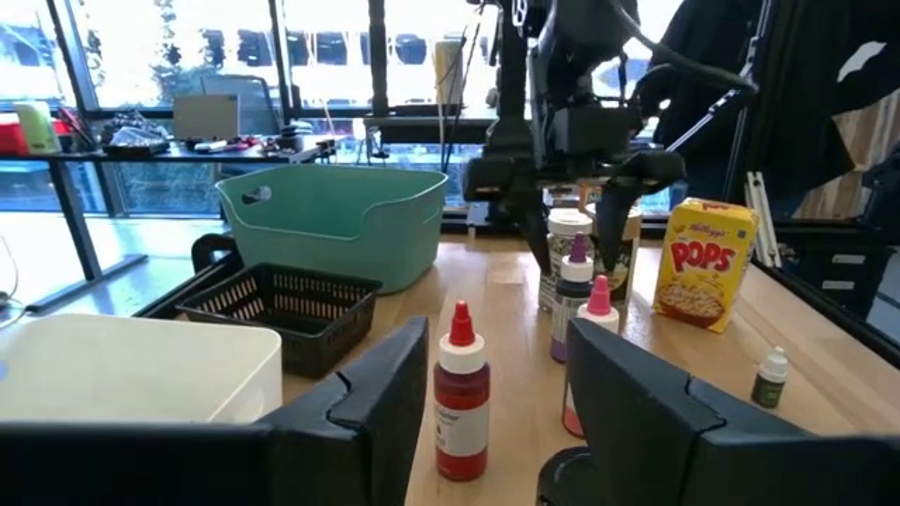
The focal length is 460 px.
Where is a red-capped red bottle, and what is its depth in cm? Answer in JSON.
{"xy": [460, 394], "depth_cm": 26.8}
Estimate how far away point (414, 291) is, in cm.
55.9
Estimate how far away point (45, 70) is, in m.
3.380
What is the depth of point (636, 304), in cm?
52.6
